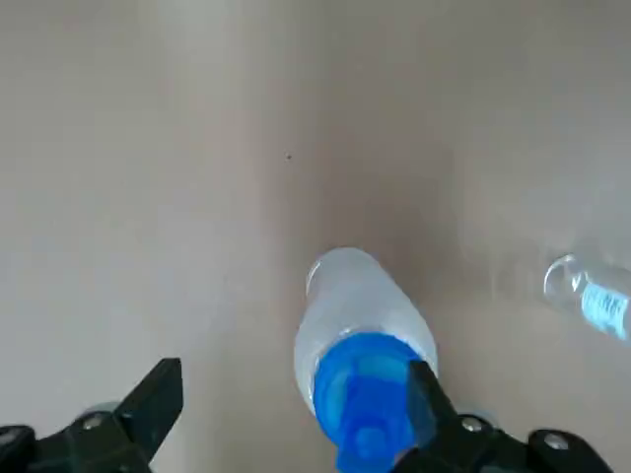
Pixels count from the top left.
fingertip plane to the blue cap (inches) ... 0.2
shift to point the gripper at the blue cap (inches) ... 1.1 right, 0.8 down
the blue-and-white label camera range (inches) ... 13.2
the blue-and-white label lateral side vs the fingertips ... right
